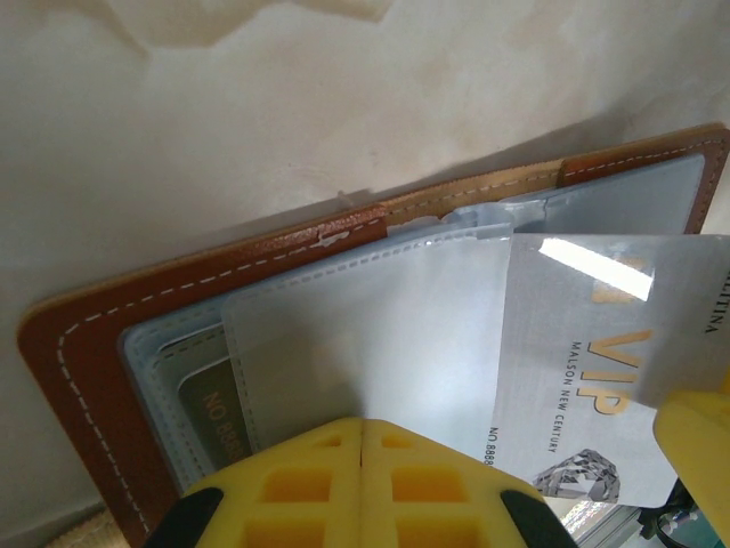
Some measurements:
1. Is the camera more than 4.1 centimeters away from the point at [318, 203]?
yes
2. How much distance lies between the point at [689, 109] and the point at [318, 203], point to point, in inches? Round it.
My estimate is 5 inches.
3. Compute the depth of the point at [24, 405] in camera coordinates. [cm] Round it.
6 centimeters from the camera.
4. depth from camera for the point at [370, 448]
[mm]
Maybe 76 millimeters.
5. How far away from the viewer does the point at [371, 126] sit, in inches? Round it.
Estimated at 3 inches.
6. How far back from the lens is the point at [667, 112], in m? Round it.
Depth: 0.12 meters.
